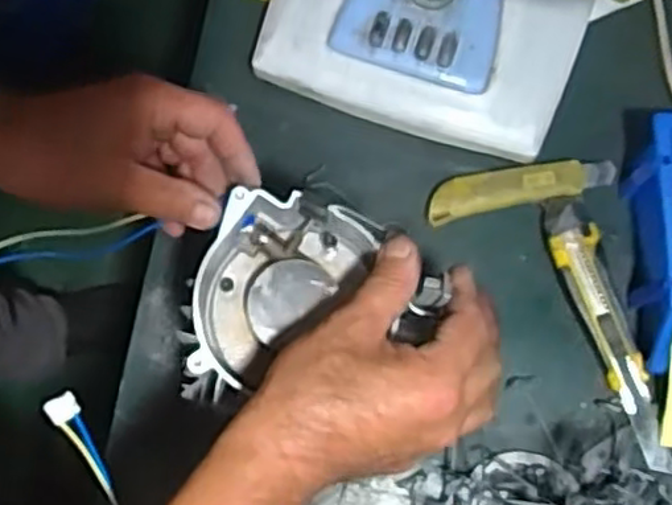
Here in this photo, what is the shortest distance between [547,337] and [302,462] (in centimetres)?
32.7

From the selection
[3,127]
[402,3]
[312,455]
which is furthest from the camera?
[402,3]

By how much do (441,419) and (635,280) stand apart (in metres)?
0.33

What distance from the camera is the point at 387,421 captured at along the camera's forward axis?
386 millimetres

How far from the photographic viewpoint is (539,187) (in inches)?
25.85

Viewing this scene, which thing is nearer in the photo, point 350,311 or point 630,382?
point 350,311

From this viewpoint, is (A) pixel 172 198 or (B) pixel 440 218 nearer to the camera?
(A) pixel 172 198

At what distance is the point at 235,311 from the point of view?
47.7 centimetres

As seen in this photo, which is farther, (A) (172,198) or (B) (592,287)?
(B) (592,287)

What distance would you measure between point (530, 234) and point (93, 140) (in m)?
0.36

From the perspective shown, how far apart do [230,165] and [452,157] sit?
259 millimetres

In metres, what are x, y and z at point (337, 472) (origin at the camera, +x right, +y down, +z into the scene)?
(0.001, 0.104, 0.394)

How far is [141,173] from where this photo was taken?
44.7 cm

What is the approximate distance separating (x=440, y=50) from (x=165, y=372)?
1.057 ft

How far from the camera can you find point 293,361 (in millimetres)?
394

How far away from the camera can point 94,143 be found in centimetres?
43.1

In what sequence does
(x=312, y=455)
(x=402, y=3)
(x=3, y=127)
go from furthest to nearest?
1. (x=402, y=3)
2. (x=3, y=127)
3. (x=312, y=455)

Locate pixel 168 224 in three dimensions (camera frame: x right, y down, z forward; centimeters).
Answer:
(-10.0, -1.7, 49.2)

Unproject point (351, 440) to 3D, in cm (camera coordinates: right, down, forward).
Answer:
(0.7, 8.6, 38.4)

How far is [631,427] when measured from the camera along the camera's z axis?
0.64 metres

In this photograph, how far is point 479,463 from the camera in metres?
0.62

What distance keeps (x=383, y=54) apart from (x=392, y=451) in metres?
0.34

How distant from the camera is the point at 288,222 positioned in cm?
48.9
